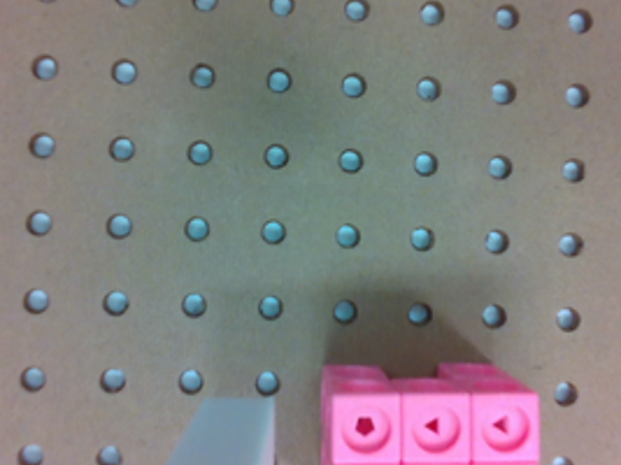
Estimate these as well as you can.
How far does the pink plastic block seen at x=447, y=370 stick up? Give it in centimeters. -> 1.6
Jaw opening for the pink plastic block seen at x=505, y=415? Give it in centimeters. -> 1.9
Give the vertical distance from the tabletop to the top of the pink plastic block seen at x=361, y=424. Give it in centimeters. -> 4.0
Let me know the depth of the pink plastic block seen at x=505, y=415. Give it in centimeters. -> 20.4
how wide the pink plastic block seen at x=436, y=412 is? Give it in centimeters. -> 1.8
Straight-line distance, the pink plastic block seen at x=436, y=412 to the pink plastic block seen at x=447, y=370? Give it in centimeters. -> 2.9
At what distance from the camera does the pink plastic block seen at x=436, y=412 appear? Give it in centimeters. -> 20.3
